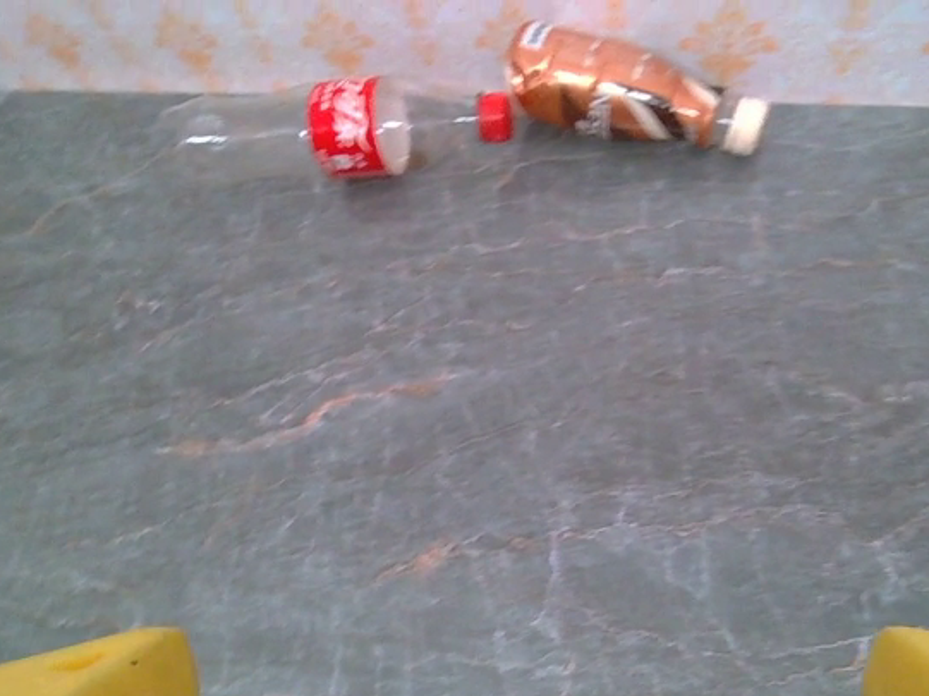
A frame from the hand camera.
3D distance between the crushed brown bottle at column 624, row 88 and the red label at column 340, row 129 ... 17.9 cm
the red label at column 340, row 129 width estimate ... 6.5 cm
